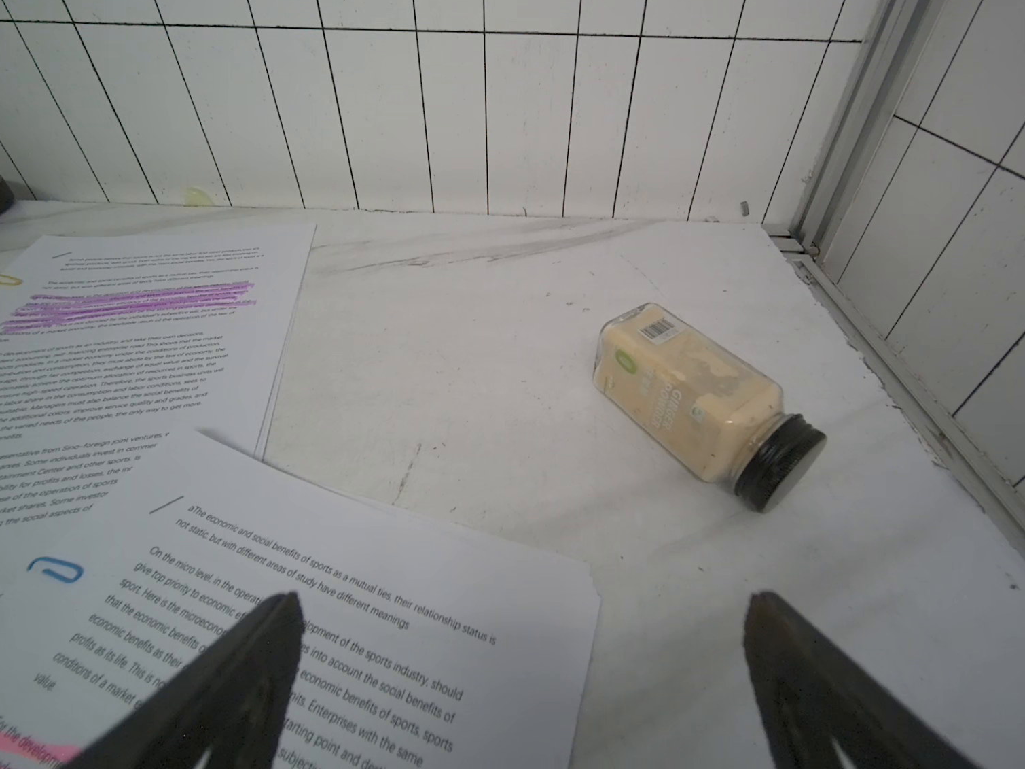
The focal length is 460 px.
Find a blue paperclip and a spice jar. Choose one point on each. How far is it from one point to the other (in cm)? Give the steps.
Blue paperclip: at (54, 568), depth ≈ 18.6 cm
Spice jar: at (697, 398), depth ≈ 20.3 cm
Offset in the image plane ≈ 27.7 cm
Depth offset = 20.3 − 18.6 = 1.7 cm
Distance = √(offset in the image plane² + depth offset²) = √(27.7² + 1.7²) = 27.8 cm
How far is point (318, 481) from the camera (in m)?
0.22
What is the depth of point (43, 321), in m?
0.31
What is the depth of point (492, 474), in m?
0.22
